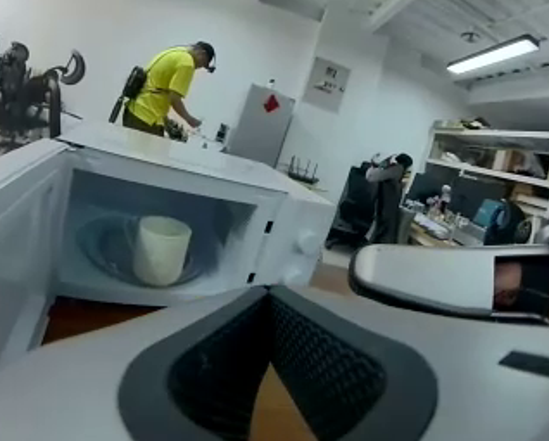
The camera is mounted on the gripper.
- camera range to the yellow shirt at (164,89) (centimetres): 162.7
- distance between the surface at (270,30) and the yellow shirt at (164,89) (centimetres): 193.1
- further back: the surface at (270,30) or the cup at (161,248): surface at (270,30)
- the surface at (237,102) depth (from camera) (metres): 2.961
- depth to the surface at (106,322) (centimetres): 36.4
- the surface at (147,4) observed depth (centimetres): 237.6
